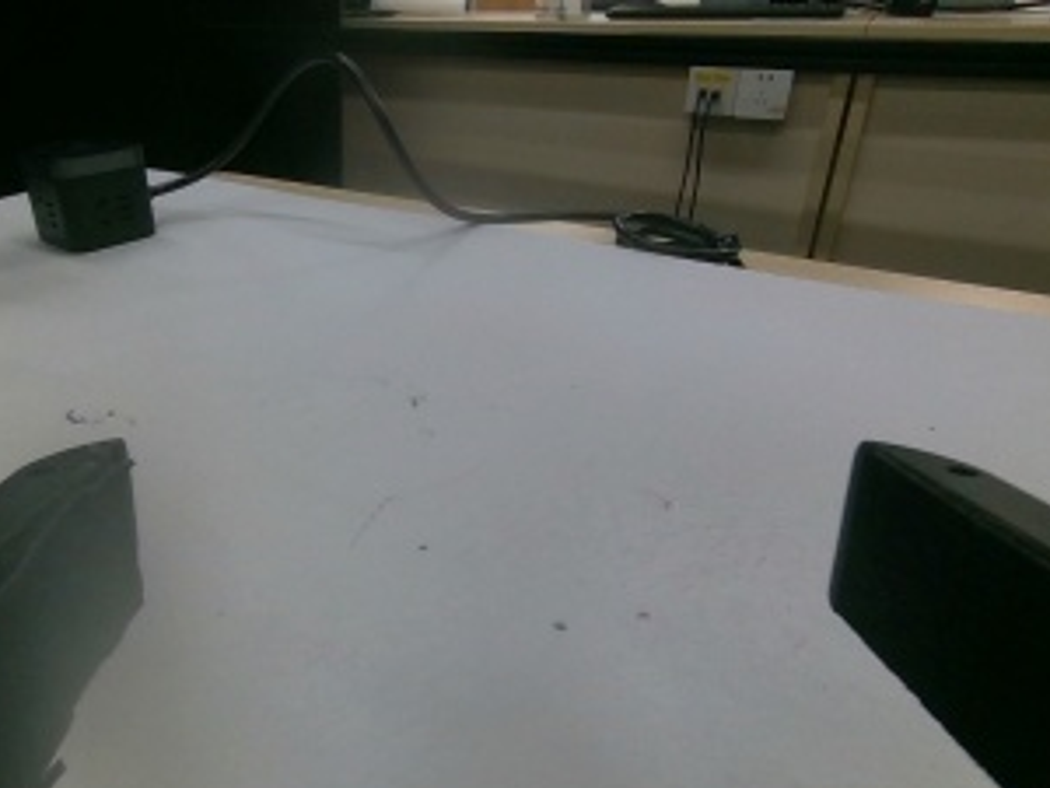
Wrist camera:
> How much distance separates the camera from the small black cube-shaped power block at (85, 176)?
45.6 cm
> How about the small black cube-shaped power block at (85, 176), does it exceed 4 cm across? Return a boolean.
true
